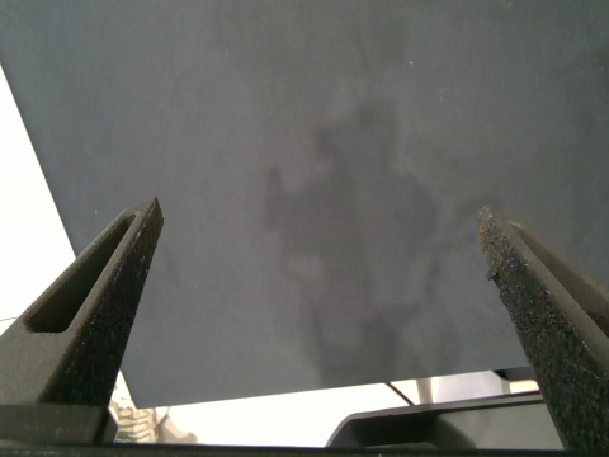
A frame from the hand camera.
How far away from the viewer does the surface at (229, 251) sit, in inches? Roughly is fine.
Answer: approximately 14 in
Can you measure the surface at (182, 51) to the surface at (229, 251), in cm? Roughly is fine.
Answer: approximately 16 cm
